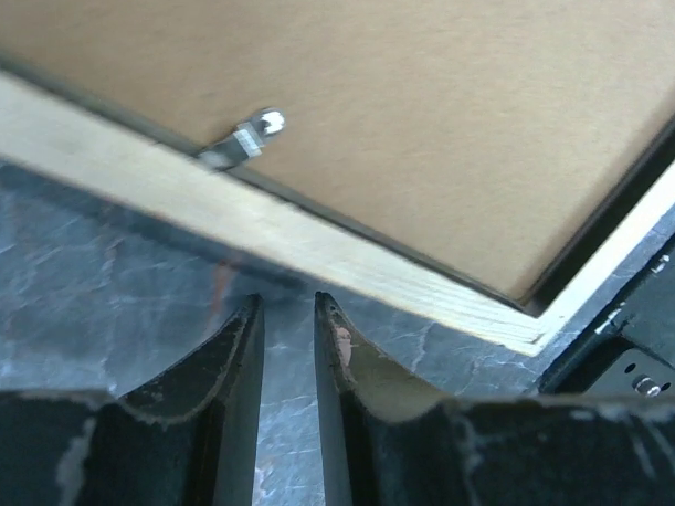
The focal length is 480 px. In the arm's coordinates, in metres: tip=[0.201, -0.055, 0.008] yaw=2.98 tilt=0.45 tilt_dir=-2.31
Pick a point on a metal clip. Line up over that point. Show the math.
Metal clip: pixel (235, 149)
Where the gripper would land: (284, 294)
Offset right in the image ≈ -0.015 m
Offset up in the image ≈ 0.052 m
Image right, in the arm's axes = (cos(yaw), sin(yaw)) = (cos(2.98), sin(2.98)) = (-0.987, 0.161)
Image up, in the arm's axes = (-sin(yaw), cos(yaw)) = (-0.161, -0.987)
Move = offset right * image right + offset up * image up = -0.015 * (-0.987, 0.161) + 0.052 * (-0.161, -0.987) = (0.006, -0.054) m
New position = tip + move = (0.201, -0.055) + (0.006, -0.054) = (0.207, -0.109) m
Distance to move = sqrt(0.006^2 + (-0.054)^2) = 0.054 m
Lined up before moving (within 0.02 m)? 0.054 >= 0.02, so no
